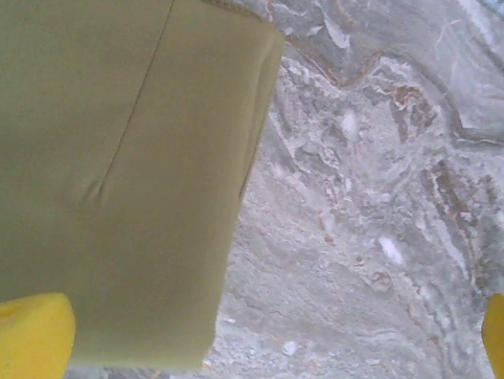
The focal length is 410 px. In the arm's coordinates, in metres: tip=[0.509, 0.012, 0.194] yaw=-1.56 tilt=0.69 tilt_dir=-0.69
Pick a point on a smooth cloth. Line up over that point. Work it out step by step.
Smooth cloth: pixel (102, 88)
Spot straight below the gripper: (162, 249)
Error right in the image ≈ -0.028 m
Error up in the image ≈ 0.075 m
Image right, in the arm's axes = (cos(yaw), sin(yaw)) = (cos(-1.56), sin(-1.56)) = (0.011, -1.000)
Image up, in the arm's axes = (-sin(yaw), cos(yaw)) = (1.000, 0.011)
Move = error right · image right + error up · image up = -0.028 · (0.011, -1.000) + 0.075 · (1.000, 0.011) = (0.075, 0.029) m
Goal = tip + move = (0.509, 0.012) + (0.075, 0.029) = (0.584, 0.041) m
Distance to move = √(0.075² + 0.029²) = 0.080 m
Lined up to begin with (within 0.02 m)? 0.080 ≥ 0.02, so no
